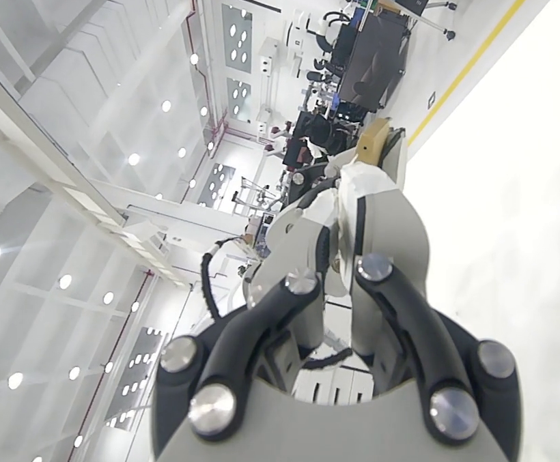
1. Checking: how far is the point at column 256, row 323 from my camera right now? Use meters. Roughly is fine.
0.08 meters
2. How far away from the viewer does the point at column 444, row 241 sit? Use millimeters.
477 millimeters
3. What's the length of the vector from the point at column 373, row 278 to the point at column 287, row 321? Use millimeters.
24 millimeters
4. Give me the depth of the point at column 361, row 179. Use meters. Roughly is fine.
0.11 meters
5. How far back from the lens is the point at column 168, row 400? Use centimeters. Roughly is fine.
8 centimeters
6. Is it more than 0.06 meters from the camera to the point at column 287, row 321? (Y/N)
Y
